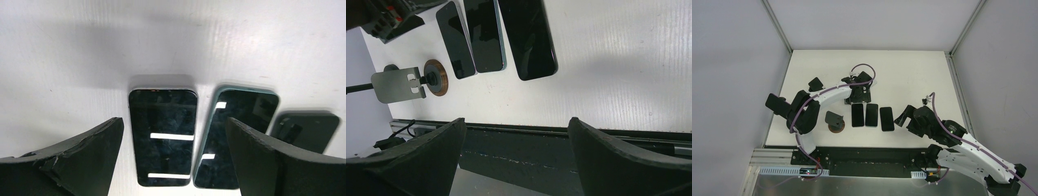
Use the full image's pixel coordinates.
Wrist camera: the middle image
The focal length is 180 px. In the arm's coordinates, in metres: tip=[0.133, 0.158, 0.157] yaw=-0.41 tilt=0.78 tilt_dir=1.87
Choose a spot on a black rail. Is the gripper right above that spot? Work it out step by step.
Black rail: at (517, 150)
Going straight down, the gripper lands at: (571, 86)
Gap right in the picture: about -0.101 m
Gap up in the picture: about -0.152 m
Picture right, in the arm's axes = (cos(yaw), sin(yaw)) = (cos(-0.41), sin(-0.41)) = (0.917, -0.399)
Picture up, in the arm's axes = (-sin(yaw), cos(yaw)) = (0.399, 0.917)
Move = gap right * picture right + gap up * picture up = -0.101 * (0.917, -0.399) + (-0.152) * (0.399, 0.917) = (-0.153, -0.099) m
Target = tip + move = (0.133, 0.158) + (-0.153, -0.099) = (-0.020, 0.059) m
Distance to move = sqrt((-0.153)^2 + (-0.099)^2) = 0.182 m
Lined up (within 0.02 m)? 0.182 >= 0.02, so no
